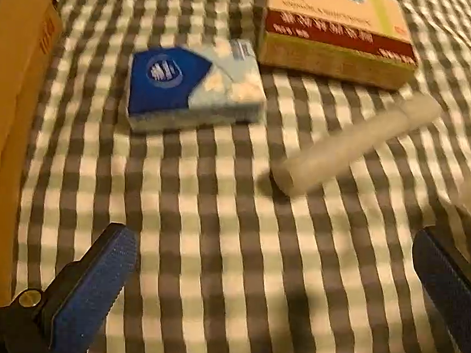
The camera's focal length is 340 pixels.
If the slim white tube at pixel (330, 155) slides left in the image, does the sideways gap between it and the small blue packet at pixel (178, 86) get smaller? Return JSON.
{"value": "yes"}
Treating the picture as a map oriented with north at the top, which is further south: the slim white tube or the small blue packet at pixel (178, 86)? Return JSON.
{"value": "the slim white tube"}
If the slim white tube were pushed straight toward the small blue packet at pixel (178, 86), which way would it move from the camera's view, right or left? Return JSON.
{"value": "left"}
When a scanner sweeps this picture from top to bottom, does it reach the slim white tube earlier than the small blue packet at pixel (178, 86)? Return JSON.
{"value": "no"}
